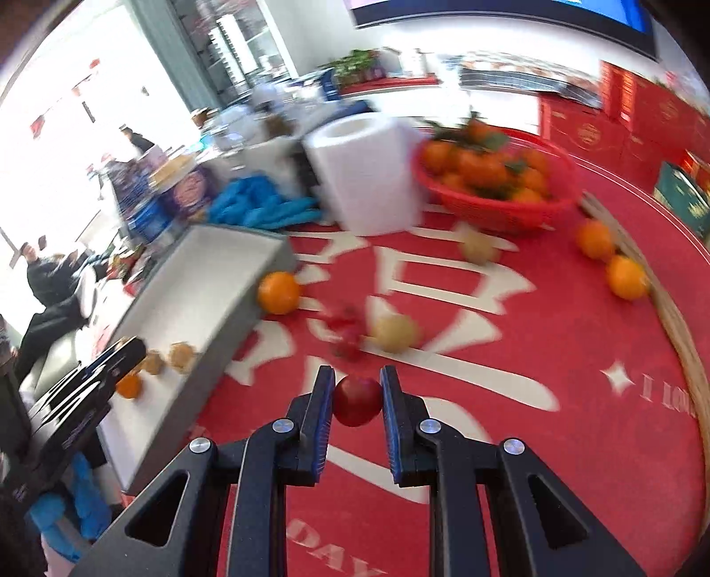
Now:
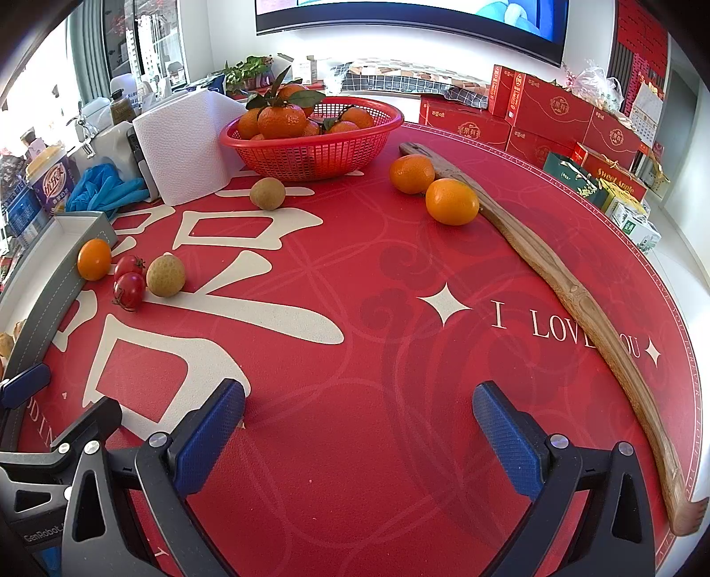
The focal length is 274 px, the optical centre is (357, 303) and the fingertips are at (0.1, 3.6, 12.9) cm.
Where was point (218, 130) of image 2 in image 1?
[409, 164]
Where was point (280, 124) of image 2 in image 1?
[483, 172]
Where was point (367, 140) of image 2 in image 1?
[563, 204]
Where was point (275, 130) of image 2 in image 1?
[477, 177]
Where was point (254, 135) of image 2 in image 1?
[446, 172]
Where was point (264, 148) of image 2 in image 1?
[485, 206]
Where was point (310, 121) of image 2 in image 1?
[499, 164]
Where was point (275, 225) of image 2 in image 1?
[487, 283]
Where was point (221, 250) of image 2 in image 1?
[438, 305]
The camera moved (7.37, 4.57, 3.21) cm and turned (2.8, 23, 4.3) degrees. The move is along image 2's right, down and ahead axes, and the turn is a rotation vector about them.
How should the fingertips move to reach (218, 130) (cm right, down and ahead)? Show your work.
Same point in image 1: (409, 164)
Lens distortion: too large to triangulate
Depth by eye ≈ 18.7 cm
Right of the camera ≈ -12.6 cm
Down from the camera ≈ -15.6 cm
From the fingertips = (right, down, depth) - fingertips = (-12.6, -15.6, 18.7) - (0.1, 3.6, 12.9) = (-12.7, -19.2, 5.8) cm
Would the fingertips close on that exact spot? no
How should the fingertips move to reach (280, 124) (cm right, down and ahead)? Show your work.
Same point in image 1: (483, 172)
Lens distortion: too large to triangulate
Depth by eye ≈ 17.9 cm
Right of the camera ≈ -6.2 cm
Down from the camera ≈ -14.4 cm
From the fingertips = (right, down, depth) - fingertips = (-6.2, -14.4, 17.9) - (0.1, 3.6, 12.9) = (-6.3, -18.0, 5.0) cm
Would the fingertips close on that exact spot? no
